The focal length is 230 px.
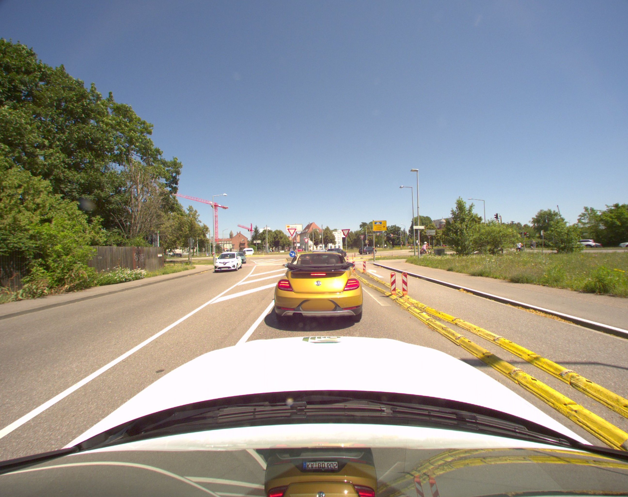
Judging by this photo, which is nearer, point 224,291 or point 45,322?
point 45,322

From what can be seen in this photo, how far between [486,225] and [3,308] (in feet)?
103

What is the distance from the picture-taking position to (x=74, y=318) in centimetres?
609

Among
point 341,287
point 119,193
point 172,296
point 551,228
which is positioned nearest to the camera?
point 341,287

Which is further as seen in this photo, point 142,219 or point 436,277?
point 142,219

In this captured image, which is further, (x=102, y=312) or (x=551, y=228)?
(x=551, y=228)

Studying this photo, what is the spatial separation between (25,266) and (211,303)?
8575 millimetres

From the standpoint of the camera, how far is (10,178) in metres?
10.5

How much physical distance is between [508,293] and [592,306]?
5.93ft

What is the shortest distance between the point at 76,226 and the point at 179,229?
27.0 meters

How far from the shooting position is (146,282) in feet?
41.3

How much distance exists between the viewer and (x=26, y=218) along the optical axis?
390 inches

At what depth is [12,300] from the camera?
28.0ft

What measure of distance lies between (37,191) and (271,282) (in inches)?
485

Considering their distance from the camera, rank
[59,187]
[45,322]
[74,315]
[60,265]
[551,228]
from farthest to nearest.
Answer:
1. [551,228]
2. [59,187]
3. [60,265]
4. [74,315]
5. [45,322]

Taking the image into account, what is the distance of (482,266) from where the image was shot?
10726mm

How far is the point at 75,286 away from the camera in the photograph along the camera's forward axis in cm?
1086

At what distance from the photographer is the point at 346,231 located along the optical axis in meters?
21.6

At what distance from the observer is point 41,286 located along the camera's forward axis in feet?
28.8

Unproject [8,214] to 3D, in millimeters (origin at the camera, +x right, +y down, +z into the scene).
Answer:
(-13423, -1395, 10169)

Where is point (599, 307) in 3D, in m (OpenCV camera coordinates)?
(6.07, 1.29, 5.07)

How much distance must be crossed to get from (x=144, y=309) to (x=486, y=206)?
5386 cm

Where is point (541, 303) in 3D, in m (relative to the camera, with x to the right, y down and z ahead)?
(5.43, 1.34, 5.72)
